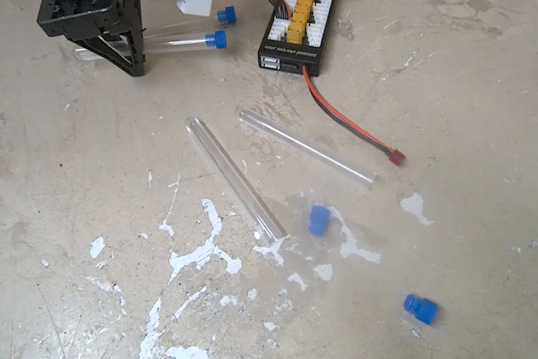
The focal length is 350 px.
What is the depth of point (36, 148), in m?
0.346
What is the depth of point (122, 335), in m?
0.264
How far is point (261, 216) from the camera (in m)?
0.305
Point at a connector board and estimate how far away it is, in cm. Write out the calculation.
Pixel: (290, 50)
Endpoints: (271, 16), (328, 30)
Span in the image = sqrt((328 - 271)^2 + (30 - 16)^2) = 59 px
Real span: about 6.5 cm
Distance = focal length * real span / span in the image = 350 * 6.5 / 59 = 38.6 cm
